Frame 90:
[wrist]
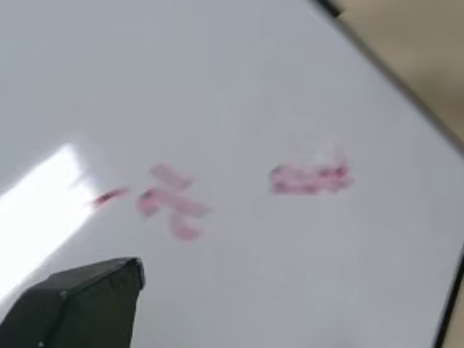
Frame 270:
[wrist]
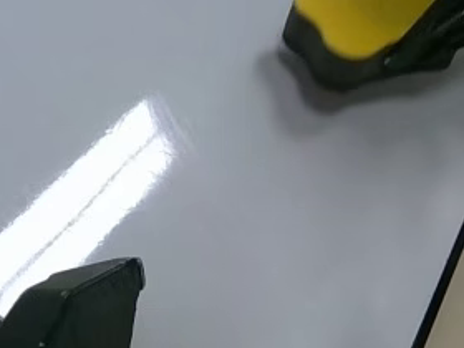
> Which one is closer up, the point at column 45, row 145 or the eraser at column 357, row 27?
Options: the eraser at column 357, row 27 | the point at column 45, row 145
the point at column 45, row 145
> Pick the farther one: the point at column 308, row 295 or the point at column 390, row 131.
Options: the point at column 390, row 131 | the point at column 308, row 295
the point at column 390, row 131
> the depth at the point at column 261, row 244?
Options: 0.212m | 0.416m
0.212m
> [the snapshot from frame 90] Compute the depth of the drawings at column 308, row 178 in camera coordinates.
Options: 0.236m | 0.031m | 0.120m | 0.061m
0.236m
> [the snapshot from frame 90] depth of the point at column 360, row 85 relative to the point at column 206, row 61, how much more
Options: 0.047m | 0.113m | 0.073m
0.047m
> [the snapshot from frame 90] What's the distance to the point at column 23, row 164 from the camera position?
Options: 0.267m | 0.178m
0.178m
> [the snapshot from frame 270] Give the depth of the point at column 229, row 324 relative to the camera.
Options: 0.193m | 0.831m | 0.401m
0.193m
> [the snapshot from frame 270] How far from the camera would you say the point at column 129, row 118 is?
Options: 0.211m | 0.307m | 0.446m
0.211m
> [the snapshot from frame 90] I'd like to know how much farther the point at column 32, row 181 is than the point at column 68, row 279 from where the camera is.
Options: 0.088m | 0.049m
0.088m
